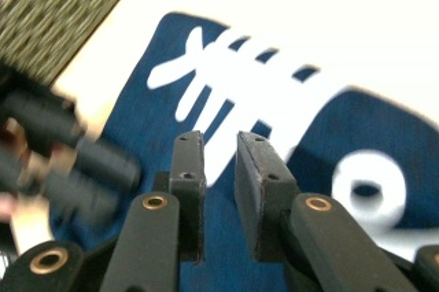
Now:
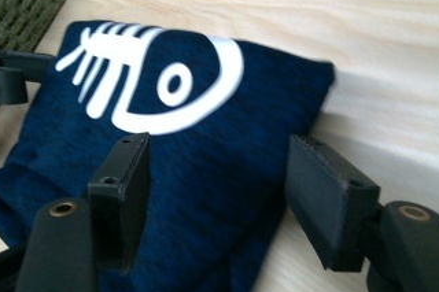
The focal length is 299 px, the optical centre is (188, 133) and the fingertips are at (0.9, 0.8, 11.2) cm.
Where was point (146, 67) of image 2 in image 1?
[309, 138]
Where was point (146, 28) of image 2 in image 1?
[313, 69]
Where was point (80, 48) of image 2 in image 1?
[186, 62]
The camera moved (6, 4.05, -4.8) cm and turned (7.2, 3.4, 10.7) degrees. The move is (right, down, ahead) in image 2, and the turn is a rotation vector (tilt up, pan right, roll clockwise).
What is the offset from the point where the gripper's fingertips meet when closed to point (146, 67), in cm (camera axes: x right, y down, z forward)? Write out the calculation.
Same point in image 1: (309, 138)
Lens distortion: small
With the camera's turn undone = (309, 138) rotated by (-7.2, -3.4, -10.7) degrees = (292, 154)
Disparity in x = 292 - 146 = 146 px
Pixels from centre = 292 - 188 = 104 px
Depth = (focal length × move right - pixels from centre × move ahead) / disparity = (299 × 6 - 104 × (-4.8)) / 146 = (1794 - (-499.2)) / 146 = 2293.2 / 146 = 15.7 cm
Right of the camera = (x - centre x) × depth / focal length = (146 - 188) × 15.7 / 299 = -2.2 cm
Down from the camera = (y - centre y) × depth / focal length = (67 - 133) × 15.7 / 299 = -3.5 cm
From the fingertips = (right, down, depth) - fingertips = (-2.2, -3.5, 15.7) - (0.9, 0.8, 11.2) = (-3.1, -4.3, 4.5) cm
Is that point where the fingertips would close? no
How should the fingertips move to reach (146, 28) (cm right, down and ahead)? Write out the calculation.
Same point in image 1: (313, 69)
Lens distortion: small
With the camera's turn undone = (313, 69) rotated by (-7.2, -3.4, -10.7) degrees = (280, 89)
Disparity in x = 280 - 146 = 134 px
Pixels from centre = 280 - 188 = 92 px
Depth = (focal length × move right - pixels from centre × move ahead) / disparity = (299 × 6 - 92 × (-4.8)) / 134 = (1794 - (-441.6)) / 134 = 2235.6 / 134 = 16.7 cm
Right of the camera = (x - centre x) × depth / focal length = (146 - 188) × 16.7 / 299 = -2.3 cm
Down from the camera = (y - centre y) × depth / focal length = (28 - 133) × 16.7 / 299 = -5.9 cm
From the fingertips = (right, down, depth) - fingertips = (-2.3, -5.9, 16.7) - (0.9, 0.8, 11.2) = (-3.2, -6.7, 5.5) cm
Is that point where the fingertips would close? no
